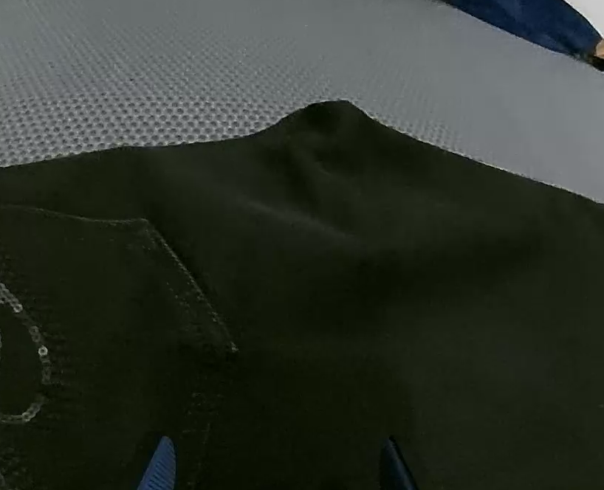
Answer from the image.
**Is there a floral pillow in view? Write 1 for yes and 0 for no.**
0

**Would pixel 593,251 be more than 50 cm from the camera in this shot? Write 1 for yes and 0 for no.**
0

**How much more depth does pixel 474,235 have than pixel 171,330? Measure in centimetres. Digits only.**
7.6

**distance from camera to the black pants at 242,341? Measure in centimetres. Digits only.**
15.4

